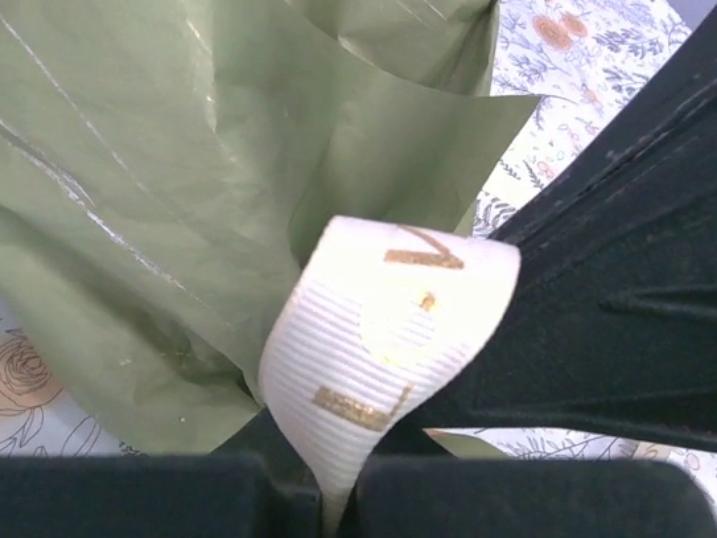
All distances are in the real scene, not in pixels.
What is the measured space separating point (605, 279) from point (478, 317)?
0.018m

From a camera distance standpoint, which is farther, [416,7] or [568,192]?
[416,7]

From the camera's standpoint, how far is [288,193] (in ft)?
0.516

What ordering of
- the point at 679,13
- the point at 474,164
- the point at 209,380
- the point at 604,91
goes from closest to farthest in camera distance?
the point at 209,380 → the point at 474,164 → the point at 604,91 → the point at 679,13

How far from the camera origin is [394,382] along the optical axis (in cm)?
7.2

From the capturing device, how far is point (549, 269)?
74 millimetres

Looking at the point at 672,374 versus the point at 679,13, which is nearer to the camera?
the point at 672,374

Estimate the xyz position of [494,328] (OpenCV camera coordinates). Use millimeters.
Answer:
(17, 8, 73)

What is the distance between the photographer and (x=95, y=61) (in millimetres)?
133

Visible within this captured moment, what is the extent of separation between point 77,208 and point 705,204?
13.4 centimetres

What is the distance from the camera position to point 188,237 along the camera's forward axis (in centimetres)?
14.1

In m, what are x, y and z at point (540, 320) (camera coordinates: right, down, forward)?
(0.025, 0.007, 0.077)

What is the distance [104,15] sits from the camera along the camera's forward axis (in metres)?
0.132

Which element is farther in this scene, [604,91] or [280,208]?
[604,91]

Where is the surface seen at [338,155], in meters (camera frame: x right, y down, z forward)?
(-0.008, -0.043, 0.217)

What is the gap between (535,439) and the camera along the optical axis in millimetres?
270

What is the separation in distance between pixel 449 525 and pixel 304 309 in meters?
0.044

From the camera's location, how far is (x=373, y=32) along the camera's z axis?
0.225 metres

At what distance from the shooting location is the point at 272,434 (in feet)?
0.278

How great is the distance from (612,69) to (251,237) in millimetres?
456

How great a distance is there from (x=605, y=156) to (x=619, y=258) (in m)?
0.016

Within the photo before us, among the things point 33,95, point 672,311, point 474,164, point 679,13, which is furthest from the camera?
point 679,13

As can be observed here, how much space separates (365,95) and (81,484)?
7.76 inches
